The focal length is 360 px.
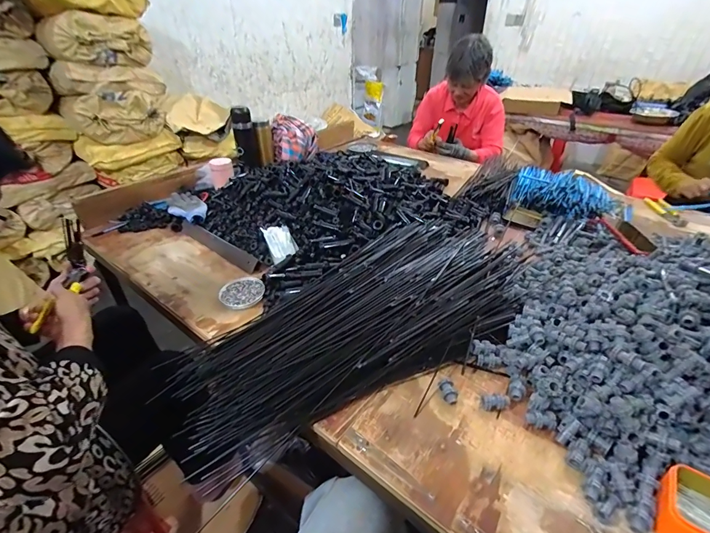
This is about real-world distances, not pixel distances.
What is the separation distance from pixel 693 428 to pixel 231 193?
3.481 feet

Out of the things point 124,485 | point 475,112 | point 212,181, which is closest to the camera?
point 124,485

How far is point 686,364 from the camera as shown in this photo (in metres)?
0.471

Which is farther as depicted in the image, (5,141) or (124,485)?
(124,485)

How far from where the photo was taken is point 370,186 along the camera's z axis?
991 mm

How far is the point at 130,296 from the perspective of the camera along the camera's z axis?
1.490 m

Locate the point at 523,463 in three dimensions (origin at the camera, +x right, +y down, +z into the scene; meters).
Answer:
(0.217, 0.253, 0.461)

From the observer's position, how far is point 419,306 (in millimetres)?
599

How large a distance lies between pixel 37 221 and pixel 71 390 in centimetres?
182.5

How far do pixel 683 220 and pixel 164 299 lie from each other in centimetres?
128.9

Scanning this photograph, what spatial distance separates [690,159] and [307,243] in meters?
1.255

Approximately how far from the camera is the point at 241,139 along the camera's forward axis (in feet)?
3.759

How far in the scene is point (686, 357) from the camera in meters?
0.474

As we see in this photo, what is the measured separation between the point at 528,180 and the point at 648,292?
0.608 m

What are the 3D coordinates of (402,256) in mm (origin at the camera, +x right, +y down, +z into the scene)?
(94, -20, 715)

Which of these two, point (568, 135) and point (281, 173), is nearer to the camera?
point (281, 173)

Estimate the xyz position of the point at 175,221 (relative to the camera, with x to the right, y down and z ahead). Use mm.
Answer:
(-491, -122, 982)

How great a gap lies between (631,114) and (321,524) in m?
2.327

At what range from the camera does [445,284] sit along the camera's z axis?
0.635 m

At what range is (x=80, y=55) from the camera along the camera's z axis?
170.4 centimetres

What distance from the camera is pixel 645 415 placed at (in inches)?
17.96

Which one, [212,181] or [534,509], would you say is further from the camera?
[212,181]

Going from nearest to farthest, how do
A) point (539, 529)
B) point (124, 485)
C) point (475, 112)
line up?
1. point (539, 529)
2. point (124, 485)
3. point (475, 112)
